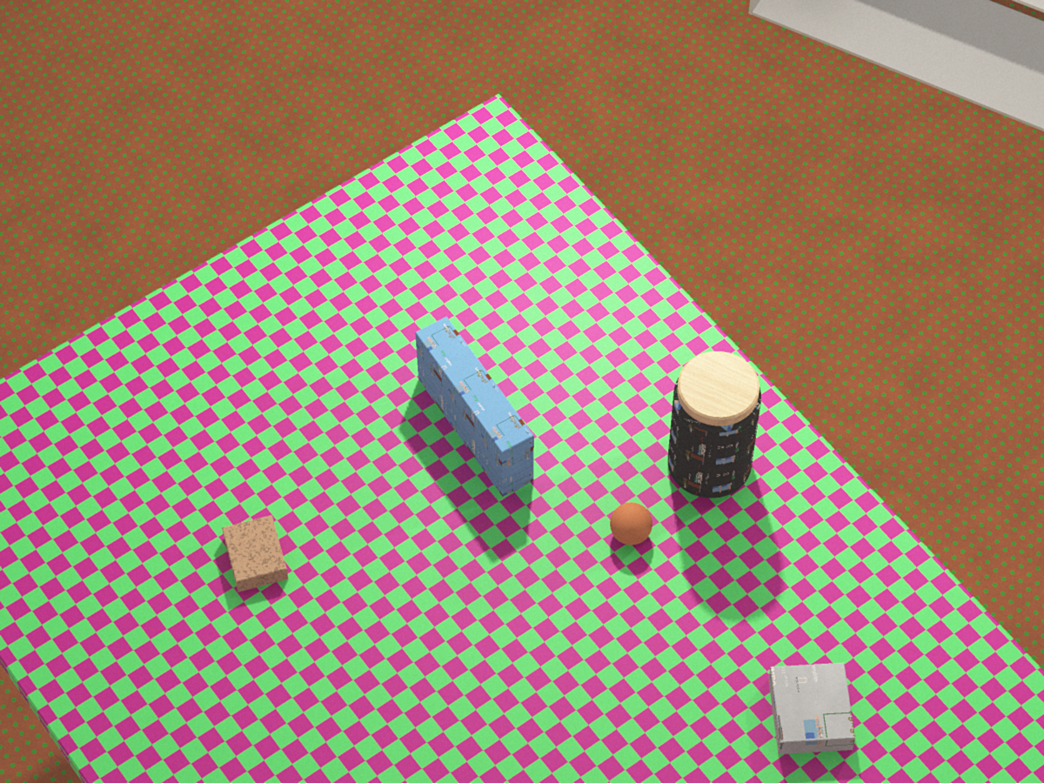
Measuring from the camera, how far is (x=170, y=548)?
2500 mm

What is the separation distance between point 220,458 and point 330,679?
0.919ft

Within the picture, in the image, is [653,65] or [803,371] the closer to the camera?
[803,371]

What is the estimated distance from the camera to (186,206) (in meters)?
3.602

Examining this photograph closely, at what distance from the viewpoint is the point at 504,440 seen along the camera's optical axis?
2.464 meters

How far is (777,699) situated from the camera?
2.378 metres

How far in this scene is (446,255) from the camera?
2695mm

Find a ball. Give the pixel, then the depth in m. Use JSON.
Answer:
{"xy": [631, 523], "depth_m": 2.468}

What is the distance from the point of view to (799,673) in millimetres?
2393

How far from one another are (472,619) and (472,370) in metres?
0.253

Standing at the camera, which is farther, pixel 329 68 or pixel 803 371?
pixel 329 68

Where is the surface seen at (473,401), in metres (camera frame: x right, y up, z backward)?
(-0.048, -0.010, -2.488)

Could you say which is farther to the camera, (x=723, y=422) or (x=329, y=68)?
(x=329, y=68)

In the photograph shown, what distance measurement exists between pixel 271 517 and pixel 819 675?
22.32 inches

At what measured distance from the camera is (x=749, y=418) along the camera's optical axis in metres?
2.423

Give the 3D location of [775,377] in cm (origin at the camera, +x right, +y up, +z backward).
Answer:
(35.1, 2.0, -344.0)

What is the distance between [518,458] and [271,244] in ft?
1.357

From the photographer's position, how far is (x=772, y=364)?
3451 mm
